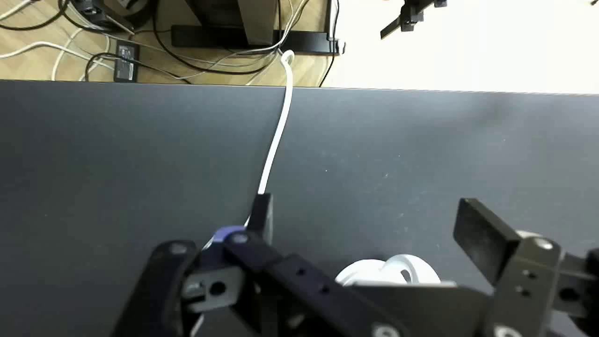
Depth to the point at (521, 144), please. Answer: 58.2 cm
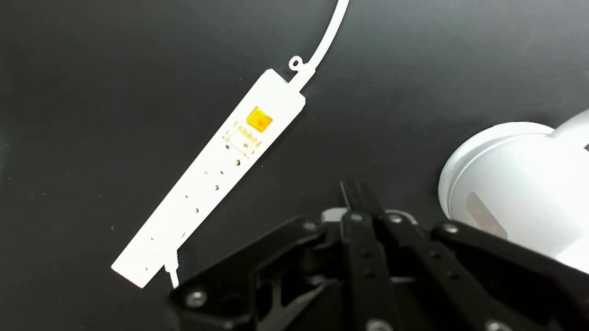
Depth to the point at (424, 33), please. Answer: 31.6 cm
